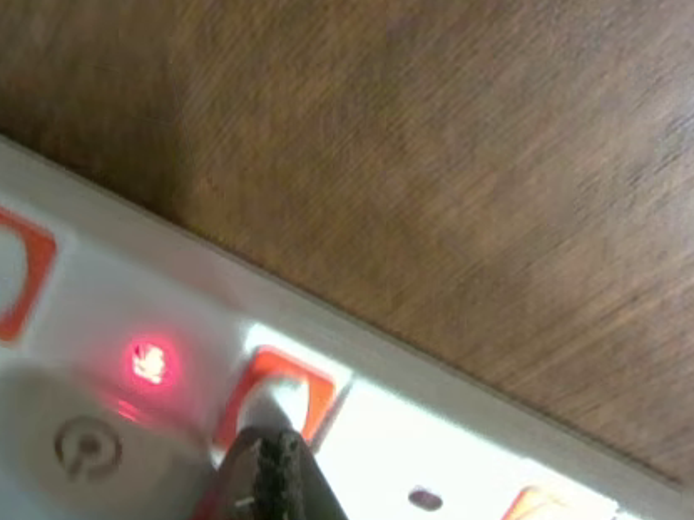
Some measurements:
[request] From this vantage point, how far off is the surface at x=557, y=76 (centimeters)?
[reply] Around 8.9 centimeters.
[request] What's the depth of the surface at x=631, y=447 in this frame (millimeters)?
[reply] 122 millimeters from the camera.
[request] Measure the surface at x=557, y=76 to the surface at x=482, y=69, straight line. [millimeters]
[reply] It comes to 11 millimeters.
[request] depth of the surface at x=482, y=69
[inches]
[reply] That's 3.5 inches.
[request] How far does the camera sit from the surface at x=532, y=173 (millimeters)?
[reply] Looks like 96 millimeters.
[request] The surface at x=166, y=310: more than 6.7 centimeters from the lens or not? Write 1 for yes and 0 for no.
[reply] 1
